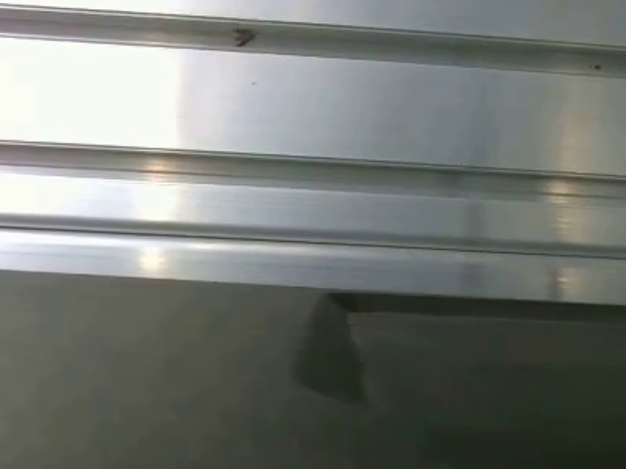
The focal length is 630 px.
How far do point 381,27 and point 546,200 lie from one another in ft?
0.255

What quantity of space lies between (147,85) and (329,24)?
5.9cm

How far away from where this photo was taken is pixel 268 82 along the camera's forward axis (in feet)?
0.651

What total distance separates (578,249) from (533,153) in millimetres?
37

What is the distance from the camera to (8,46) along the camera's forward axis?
200 millimetres

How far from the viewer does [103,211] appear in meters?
0.207

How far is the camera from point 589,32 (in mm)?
192

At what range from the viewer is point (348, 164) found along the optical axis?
0.203m

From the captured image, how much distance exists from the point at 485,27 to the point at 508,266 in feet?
0.253

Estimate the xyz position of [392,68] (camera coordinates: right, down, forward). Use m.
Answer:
(0.025, -0.052, 0.197)

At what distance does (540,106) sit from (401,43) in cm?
4.9

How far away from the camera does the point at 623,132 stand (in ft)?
0.643

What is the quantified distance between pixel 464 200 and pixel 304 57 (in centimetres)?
6.9

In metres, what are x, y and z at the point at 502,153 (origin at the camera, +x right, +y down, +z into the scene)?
(0.061, -0.026, 0.198)

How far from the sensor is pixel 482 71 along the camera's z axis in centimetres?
19.7

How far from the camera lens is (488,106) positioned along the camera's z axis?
19.7cm

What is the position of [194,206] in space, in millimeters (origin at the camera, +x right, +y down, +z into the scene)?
(-38, -9, 206)

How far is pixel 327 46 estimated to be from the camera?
0.197 meters
